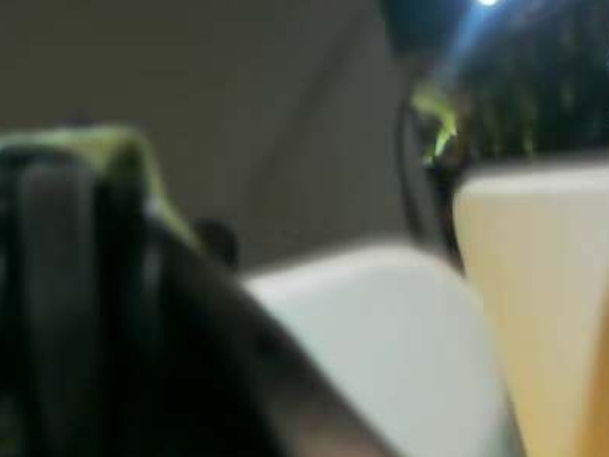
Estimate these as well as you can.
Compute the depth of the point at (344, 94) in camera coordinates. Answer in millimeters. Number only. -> 3363
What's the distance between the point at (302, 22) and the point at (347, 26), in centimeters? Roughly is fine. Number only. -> 17
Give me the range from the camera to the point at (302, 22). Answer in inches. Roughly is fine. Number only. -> 131
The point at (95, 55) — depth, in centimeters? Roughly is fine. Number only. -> 318
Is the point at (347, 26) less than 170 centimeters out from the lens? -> no
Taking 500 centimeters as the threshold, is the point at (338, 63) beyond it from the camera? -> no
